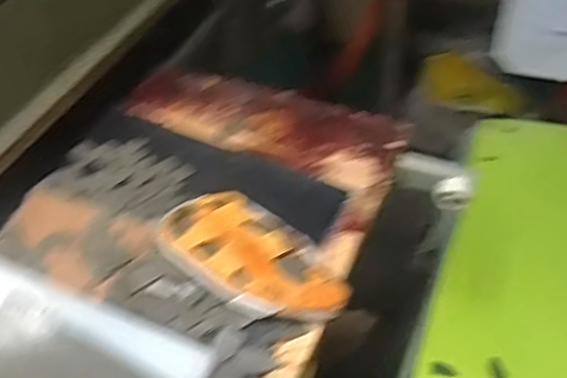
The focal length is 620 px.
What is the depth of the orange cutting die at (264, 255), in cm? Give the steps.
Edge pixels: (175, 206), (336, 315)
Actual size: about 21.1 cm
Size in the image = sqrt((336 - 175)^2 + (315 - 206)^2) = 194 px
Distance = focal length * actual size / size in the image = 620 * 21.1 / 194 = 67.4 cm
